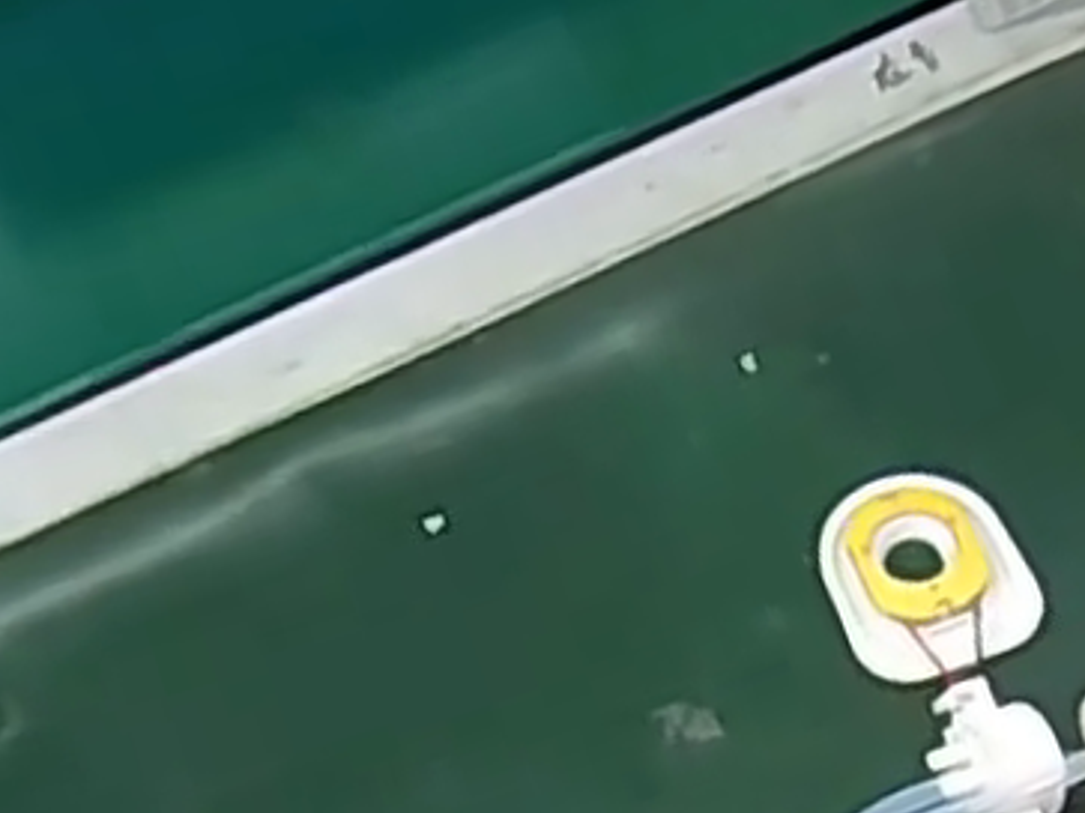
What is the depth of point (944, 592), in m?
0.479
